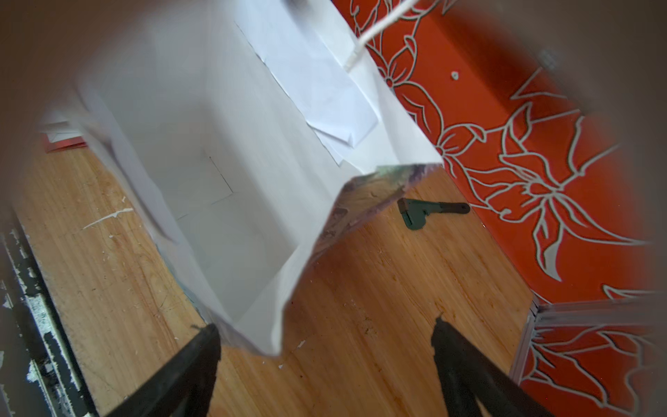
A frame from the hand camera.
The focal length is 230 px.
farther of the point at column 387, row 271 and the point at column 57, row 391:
the point at column 387, row 271
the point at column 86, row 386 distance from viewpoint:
215 millimetres
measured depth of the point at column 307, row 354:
301 millimetres
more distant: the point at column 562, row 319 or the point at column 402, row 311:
the point at column 562, row 319
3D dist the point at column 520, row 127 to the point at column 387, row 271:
447 millimetres
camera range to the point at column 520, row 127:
529 millimetres
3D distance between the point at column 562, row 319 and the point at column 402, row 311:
462 millimetres
